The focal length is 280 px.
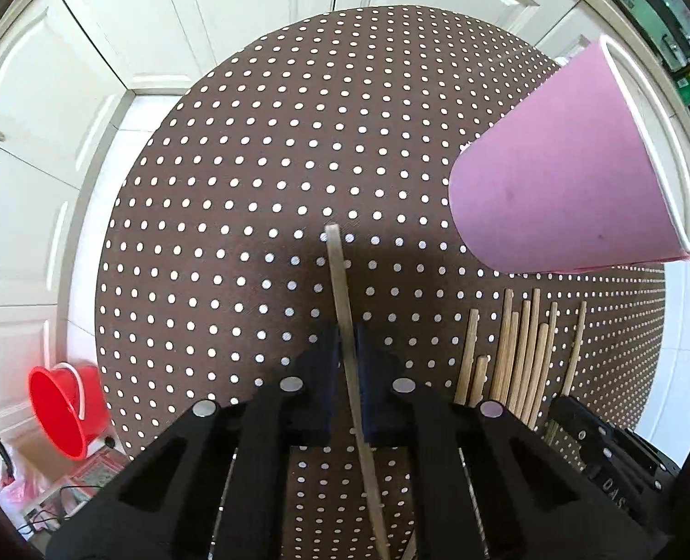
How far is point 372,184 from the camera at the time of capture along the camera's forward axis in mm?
134

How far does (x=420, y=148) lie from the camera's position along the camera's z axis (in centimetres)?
13.8

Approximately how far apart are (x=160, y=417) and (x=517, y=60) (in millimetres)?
373

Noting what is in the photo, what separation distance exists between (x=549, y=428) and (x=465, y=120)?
0.225 metres

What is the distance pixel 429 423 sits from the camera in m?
0.063

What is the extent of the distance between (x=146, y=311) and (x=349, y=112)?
15.1cm

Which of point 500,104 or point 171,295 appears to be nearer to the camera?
point 171,295

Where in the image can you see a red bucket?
(66, 411)

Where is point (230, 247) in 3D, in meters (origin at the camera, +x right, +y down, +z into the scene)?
(-0.054, -0.015, 0.125)

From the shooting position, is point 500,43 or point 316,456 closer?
point 316,456

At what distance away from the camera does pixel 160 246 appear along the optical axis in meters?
0.120

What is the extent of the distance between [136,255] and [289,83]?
0.127 m

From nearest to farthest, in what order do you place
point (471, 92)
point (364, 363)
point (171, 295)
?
1. point (364, 363)
2. point (171, 295)
3. point (471, 92)

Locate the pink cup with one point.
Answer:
[566, 174]

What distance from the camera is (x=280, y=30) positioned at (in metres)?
0.129

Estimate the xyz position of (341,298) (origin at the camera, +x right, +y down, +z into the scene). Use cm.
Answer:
(-0.1, 0.9, 12.7)

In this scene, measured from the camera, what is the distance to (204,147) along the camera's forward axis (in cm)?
12.3

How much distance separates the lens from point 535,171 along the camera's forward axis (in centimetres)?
7.3

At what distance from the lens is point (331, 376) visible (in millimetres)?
88
